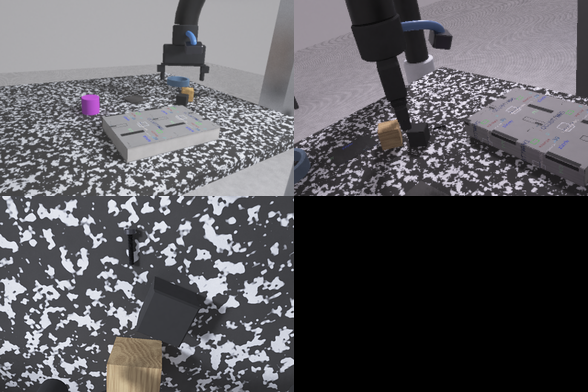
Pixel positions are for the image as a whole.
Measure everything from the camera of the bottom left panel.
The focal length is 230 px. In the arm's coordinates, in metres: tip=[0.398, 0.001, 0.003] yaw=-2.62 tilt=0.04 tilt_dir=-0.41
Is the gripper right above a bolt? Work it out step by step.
Bolt: at (130, 244)
Going straight down, the gripper lands at: (172, 345)
Offset right in the image ≈ -0.029 m
Offset up in the image ≈ 0.063 m
Image right, in the arm's axes = (cos(yaw), sin(yaw)) = (cos(-2.62), sin(-2.62)) = (-0.867, -0.498)
Image up, in the arm's axes = (-sin(yaw), cos(yaw)) = (0.498, -0.867)
Move = offset right × image right + offset up × image up = -0.029 × (-0.867, -0.498) + 0.063 × (0.498, -0.867) = (0.057, -0.040) m
Target = tip + move = (0.398, 0.001) + (0.057, -0.040) = (0.455, -0.039) m
Length of the move = √(0.057² + (-0.040)²) = 0.070 m
Lined up (within 0.02 m)? 0.070 ≥ 0.02, so no
